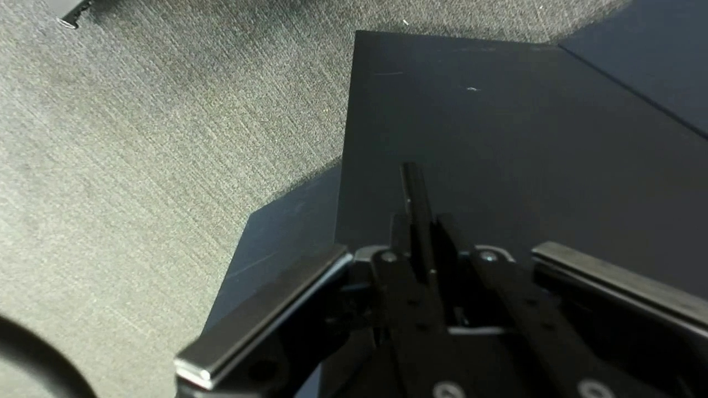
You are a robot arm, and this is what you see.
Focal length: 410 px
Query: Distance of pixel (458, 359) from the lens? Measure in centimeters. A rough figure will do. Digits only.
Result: 8
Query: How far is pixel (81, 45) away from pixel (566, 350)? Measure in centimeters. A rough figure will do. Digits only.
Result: 95
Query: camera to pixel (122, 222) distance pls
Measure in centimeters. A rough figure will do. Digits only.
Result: 100
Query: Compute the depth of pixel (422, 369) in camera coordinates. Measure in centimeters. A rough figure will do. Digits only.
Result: 8
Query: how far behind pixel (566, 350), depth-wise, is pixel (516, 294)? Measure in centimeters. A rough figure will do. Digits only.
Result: 2
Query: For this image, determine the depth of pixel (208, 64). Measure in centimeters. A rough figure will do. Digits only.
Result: 79
